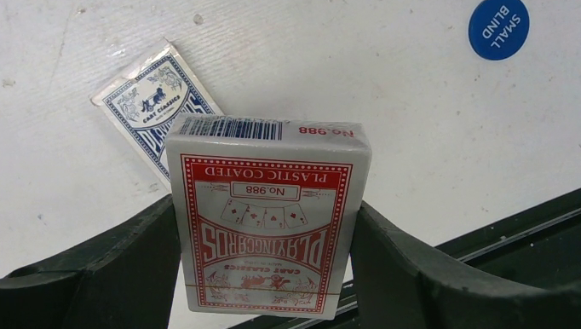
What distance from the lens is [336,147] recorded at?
4.56 inches

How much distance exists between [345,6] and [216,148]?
0.200 metres

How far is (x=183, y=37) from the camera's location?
25.6cm

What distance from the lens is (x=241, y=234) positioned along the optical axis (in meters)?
0.135

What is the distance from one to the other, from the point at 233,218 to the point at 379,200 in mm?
201

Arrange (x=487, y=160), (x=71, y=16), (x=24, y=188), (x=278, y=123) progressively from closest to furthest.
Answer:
(x=278, y=123), (x=71, y=16), (x=24, y=188), (x=487, y=160)

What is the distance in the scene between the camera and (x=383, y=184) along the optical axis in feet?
1.002

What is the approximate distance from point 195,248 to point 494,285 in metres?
0.103

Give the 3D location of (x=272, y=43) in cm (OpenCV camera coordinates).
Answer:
(-1.3, -8.7, 26.6)

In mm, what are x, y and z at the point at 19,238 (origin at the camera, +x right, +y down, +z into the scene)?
(-205, 56, 269)

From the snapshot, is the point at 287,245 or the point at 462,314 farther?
the point at 287,245

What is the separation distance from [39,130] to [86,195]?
56 millimetres

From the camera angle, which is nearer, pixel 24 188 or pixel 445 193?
pixel 24 188

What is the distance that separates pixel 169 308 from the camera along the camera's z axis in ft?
0.399

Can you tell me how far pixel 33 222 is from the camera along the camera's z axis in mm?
268

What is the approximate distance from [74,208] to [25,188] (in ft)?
0.118

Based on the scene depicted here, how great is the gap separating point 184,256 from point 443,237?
256 mm

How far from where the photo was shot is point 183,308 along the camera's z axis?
30.3 centimetres

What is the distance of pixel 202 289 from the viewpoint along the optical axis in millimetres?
152

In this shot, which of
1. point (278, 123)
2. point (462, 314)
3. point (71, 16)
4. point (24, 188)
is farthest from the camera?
point (24, 188)

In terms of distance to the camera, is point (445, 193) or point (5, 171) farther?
point (445, 193)

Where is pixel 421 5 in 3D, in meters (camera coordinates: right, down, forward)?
(0.098, -0.119, 0.277)

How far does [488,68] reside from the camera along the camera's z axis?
0.972ft
